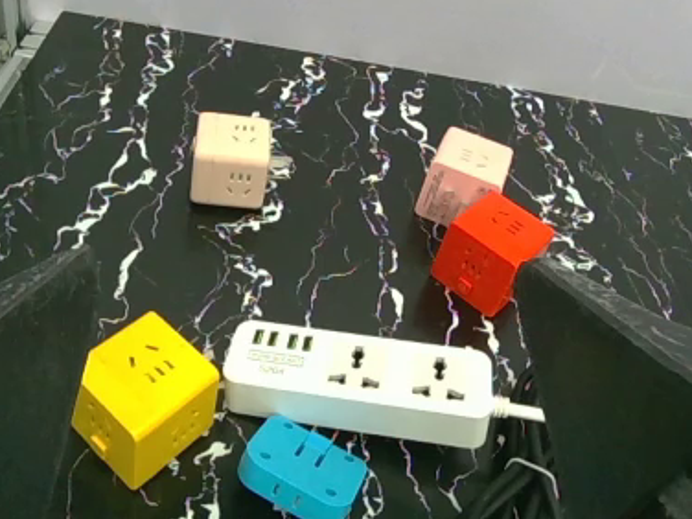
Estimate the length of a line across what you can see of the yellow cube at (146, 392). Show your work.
Physical size ~ 7.6 cm
Endpoints: (87, 443), (195, 351)
Apparent size = sqrt((195 - 87)**2 + (443 - 351)**2) = 142 px
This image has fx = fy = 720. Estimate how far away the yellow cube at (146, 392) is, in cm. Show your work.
Distance = focal length * physical size / apparent size = 720 * 7.6 / 142 = 38.5 cm
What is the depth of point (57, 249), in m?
0.513
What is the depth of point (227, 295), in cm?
50.9
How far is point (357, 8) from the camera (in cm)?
75.3
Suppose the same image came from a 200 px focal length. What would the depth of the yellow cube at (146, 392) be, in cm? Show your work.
Distance = focal length * physical size / apparent size = 200 * 7.6 / 142 = 10.7 cm
